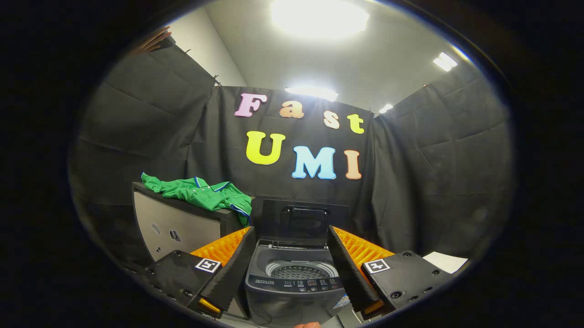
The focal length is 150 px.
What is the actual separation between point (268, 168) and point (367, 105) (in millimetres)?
3071

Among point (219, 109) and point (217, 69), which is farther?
point (217, 69)

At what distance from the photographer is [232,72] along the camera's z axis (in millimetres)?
1866

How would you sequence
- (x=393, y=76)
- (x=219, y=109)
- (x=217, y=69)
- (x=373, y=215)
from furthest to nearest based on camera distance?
(x=393, y=76) > (x=217, y=69) > (x=219, y=109) > (x=373, y=215)

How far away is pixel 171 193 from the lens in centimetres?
27.2

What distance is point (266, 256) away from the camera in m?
0.46

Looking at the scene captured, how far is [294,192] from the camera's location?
3.764 feet

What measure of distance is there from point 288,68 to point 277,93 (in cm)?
143.8

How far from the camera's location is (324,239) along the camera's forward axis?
22.10 inches

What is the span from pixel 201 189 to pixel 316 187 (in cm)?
88.6

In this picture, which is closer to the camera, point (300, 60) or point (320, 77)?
point (300, 60)

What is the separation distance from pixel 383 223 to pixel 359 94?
292.3 cm

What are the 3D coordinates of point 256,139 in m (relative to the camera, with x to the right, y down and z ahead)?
(-0.339, -0.304, 1.221)

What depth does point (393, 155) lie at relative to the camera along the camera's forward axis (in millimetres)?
1102

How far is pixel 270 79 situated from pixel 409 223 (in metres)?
3.38

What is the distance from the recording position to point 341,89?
2.56m

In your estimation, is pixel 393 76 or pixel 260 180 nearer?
pixel 260 180

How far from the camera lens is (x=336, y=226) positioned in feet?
1.88

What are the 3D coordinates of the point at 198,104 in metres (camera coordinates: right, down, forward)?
(-0.900, -0.695, 1.029)

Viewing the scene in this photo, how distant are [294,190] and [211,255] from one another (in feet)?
3.53

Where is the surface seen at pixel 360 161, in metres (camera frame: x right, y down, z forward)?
(0.586, -0.092, 1.288)

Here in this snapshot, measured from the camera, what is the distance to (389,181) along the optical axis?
1052 millimetres

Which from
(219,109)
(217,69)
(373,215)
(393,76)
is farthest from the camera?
(393,76)
